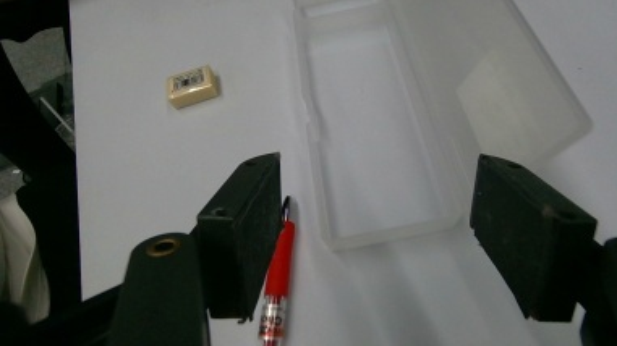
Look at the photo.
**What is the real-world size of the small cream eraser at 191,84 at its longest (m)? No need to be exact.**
0.03

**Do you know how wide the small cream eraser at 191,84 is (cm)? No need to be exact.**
2

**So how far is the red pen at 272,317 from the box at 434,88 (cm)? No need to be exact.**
16

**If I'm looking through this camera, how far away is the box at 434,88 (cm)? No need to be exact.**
23

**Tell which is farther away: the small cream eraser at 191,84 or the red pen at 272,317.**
small cream eraser

